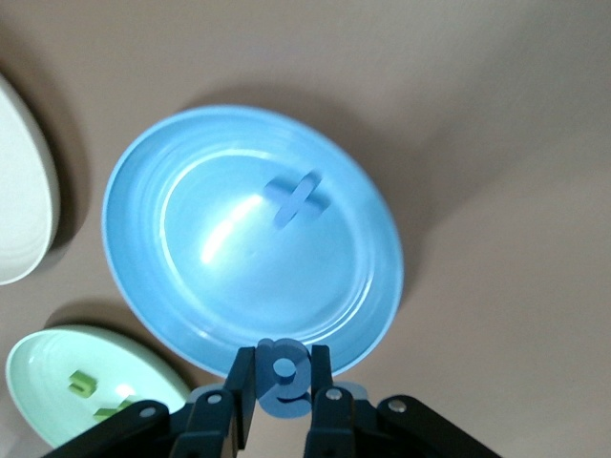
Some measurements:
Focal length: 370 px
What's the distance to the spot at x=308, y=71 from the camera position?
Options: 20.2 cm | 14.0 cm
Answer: 20.2 cm
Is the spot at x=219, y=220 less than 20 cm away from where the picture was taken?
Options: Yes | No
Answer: No
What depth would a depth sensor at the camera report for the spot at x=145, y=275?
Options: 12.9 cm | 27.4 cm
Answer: 27.4 cm
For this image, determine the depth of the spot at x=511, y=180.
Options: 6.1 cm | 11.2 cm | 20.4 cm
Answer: 20.4 cm
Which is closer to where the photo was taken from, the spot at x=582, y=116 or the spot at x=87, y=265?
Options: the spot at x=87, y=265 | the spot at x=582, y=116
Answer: the spot at x=582, y=116
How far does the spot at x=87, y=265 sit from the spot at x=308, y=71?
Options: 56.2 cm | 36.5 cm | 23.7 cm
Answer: 23.7 cm
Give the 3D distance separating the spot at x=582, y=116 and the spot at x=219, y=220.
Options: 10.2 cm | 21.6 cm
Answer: 21.6 cm
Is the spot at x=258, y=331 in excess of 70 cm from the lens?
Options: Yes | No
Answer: No
